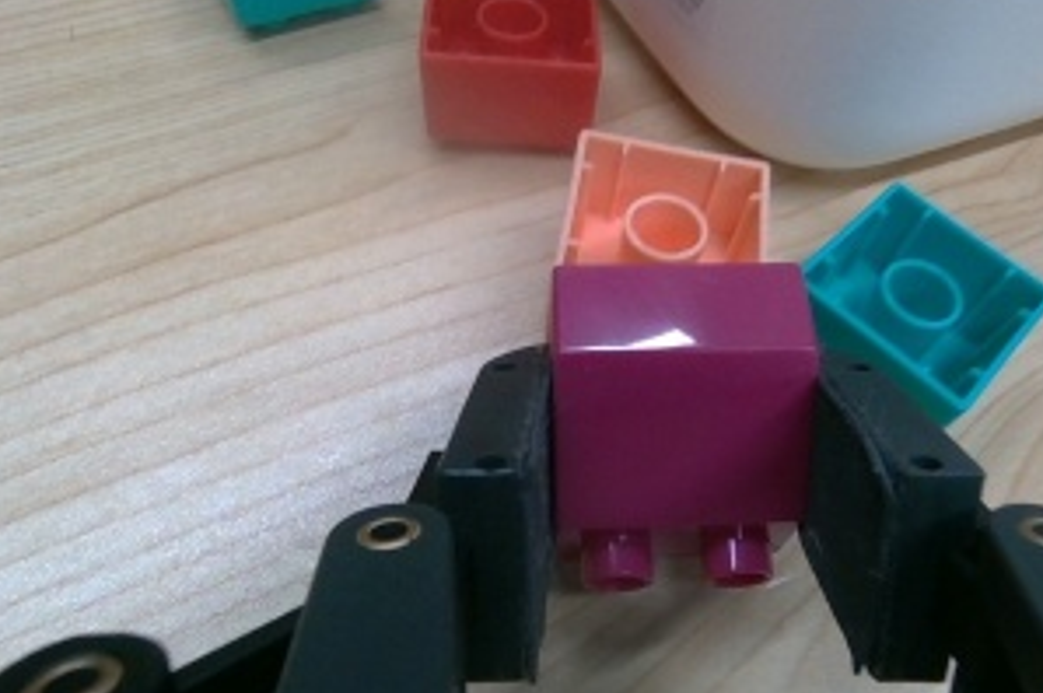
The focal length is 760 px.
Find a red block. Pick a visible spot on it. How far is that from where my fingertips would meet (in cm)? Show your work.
Where the fingertips would meet: at (663, 419), depth ≈ 11.4 cm
Red block: at (509, 50), depth ≈ 13.9 cm
Forward = object depth - fingertip depth = 13.9 - 11.4 = 2.5 cm
Right of the fingertips ≈ -2.6 cm
Down from the fingertips ≈ -6.6 cm
Total distance = √(forward² + right² + down²) = √(2.5² + (-2.6)² + (-6.6)²) = 7.5 cm
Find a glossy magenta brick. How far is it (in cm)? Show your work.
Pixel: (684, 341)
Edge pixels: (686, 267), (686, 533)
Apparent span = 533 - 267 = 266 px
True span ≈ 3.1 cm
Depth = focal length × true span / apparent span = 760 × 3.1 / 266 = 8.9 cm
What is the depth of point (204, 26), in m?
0.16
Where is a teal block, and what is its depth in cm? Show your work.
Pixel: (925, 306)
Edge pixels: (832, 241), (1004, 363)
Apparent span = √((1004 - 832)² + (363 - 241)²) = 211 px
True span ≈ 3.1 cm
Depth = focal length × true span / apparent span = 760 × 3.1 / 211 = 11.2 cm
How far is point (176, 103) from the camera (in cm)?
14.8
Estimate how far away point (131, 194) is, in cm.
13.6
